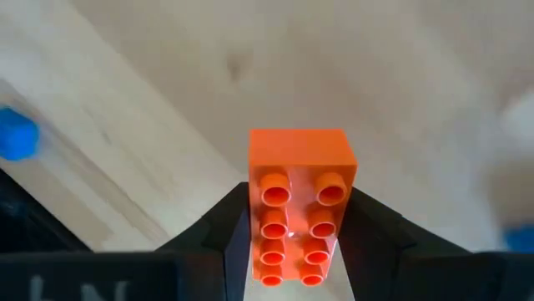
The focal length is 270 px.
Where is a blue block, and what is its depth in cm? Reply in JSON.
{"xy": [19, 129], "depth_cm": 21.8}
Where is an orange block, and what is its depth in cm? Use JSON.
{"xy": [303, 165], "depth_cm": 7.7}
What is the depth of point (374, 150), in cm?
17.2
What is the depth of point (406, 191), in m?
0.18
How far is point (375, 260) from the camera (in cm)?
7.0
